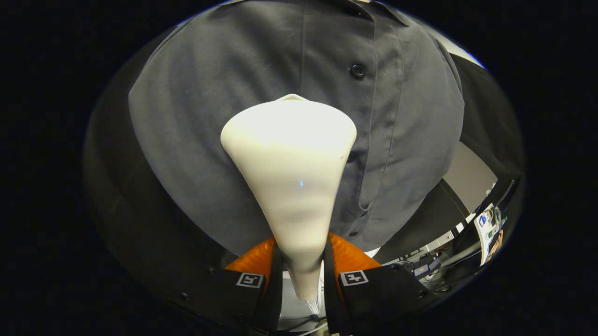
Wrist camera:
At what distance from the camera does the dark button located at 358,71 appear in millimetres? ~92 millimeters
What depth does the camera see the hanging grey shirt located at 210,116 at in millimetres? ~99 millimeters
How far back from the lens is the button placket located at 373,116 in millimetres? ~121 millimeters
